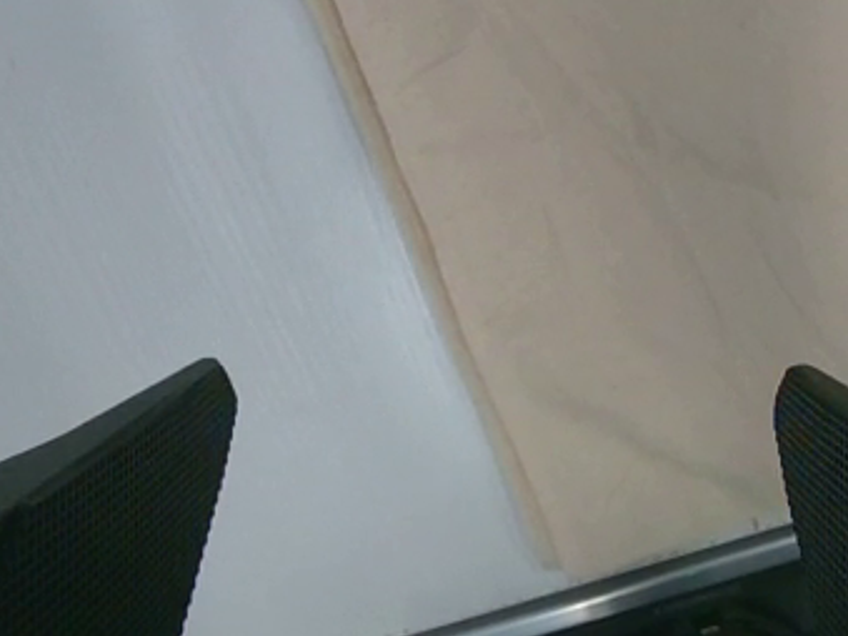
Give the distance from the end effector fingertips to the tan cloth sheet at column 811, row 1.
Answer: About 8.3 inches
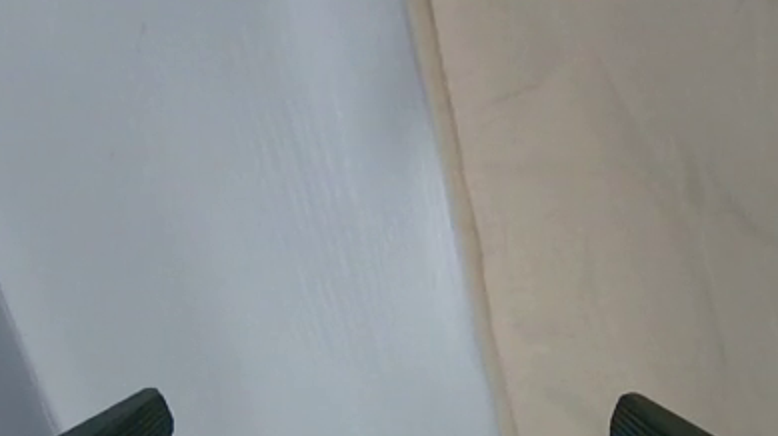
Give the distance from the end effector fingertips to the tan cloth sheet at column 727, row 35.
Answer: About 7.1 inches
